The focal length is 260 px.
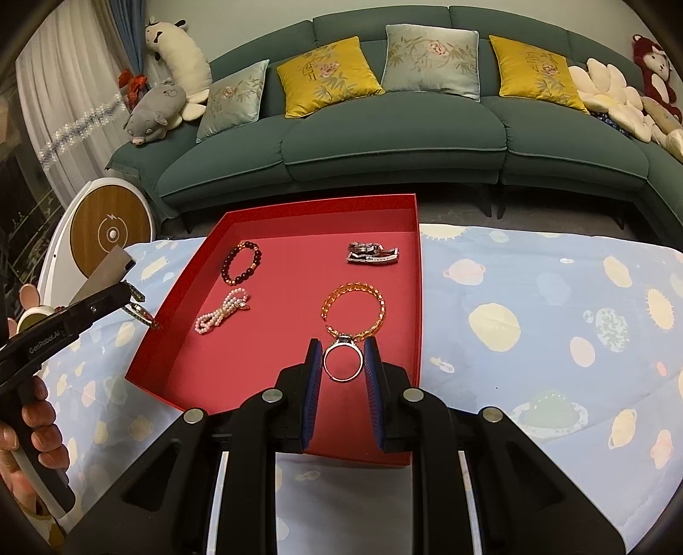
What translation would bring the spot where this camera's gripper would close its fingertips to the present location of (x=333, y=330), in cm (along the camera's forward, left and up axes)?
(8.9, 0.8, -0.8)

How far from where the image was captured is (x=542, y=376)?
0.479ft

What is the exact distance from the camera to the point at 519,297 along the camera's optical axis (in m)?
0.197

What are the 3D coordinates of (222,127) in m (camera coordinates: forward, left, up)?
(1.033, 0.582, 0.730)

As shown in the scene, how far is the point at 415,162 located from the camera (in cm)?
68.5

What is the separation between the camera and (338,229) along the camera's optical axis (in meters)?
0.302

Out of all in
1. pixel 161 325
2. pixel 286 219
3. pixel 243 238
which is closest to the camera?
pixel 161 325

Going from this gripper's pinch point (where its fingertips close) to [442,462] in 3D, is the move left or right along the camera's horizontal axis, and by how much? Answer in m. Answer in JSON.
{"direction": "right", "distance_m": 0.022}

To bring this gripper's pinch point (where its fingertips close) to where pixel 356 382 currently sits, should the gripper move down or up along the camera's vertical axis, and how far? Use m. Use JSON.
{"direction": "down", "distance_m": 0.042}

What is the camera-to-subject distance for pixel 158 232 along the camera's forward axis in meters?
1.126

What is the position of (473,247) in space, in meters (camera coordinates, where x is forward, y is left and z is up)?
(0.247, -0.136, 0.030)

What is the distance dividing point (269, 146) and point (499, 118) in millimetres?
755

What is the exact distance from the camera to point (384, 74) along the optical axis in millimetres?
870

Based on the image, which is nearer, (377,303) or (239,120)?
(377,303)

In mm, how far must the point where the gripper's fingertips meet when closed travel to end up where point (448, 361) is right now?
97

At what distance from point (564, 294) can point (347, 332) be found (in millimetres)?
212

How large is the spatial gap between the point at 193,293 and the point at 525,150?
2.762ft

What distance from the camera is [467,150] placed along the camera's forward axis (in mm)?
616

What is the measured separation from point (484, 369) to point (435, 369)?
3.8 cm

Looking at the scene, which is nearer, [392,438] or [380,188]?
[392,438]

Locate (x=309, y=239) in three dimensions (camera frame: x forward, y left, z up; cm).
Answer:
(31.2, 3.8, 4.5)

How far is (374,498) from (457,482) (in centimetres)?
12.8

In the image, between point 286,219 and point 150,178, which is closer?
point 286,219

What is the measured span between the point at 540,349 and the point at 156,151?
58.40 inches

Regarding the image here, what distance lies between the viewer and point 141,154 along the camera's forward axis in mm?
886

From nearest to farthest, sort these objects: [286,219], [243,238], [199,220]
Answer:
[286,219] < [243,238] < [199,220]

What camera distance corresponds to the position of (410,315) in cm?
21.4
